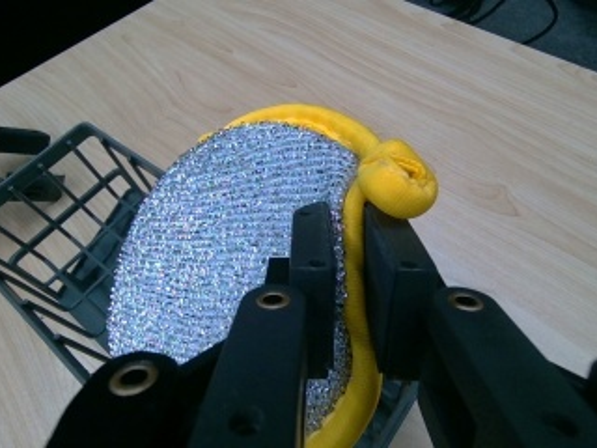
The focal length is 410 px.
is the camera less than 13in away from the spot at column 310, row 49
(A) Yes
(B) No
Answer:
(B) No
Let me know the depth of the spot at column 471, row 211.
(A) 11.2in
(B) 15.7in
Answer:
(A) 11.2in
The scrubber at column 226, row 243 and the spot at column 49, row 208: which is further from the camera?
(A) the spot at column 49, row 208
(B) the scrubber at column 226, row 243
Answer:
(A) the spot at column 49, row 208
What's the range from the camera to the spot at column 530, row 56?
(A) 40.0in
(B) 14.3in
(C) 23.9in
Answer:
(B) 14.3in
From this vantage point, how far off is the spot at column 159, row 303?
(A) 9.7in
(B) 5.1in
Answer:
(B) 5.1in
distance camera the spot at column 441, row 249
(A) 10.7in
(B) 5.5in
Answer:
(A) 10.7in
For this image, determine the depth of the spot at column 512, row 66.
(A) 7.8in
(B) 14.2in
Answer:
(B) 14.2in
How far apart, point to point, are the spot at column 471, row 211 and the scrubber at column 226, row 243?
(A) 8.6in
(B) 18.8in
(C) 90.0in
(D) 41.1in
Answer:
(A) 8.6in
